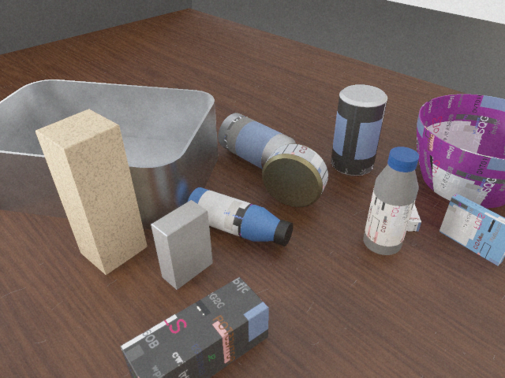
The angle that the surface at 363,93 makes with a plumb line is 90 deg.
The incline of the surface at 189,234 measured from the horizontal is 90 deg.
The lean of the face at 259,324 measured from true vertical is 0 deg.
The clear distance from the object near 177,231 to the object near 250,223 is 4 cm.
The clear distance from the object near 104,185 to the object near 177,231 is 5 cm.
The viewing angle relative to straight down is 52 deg.
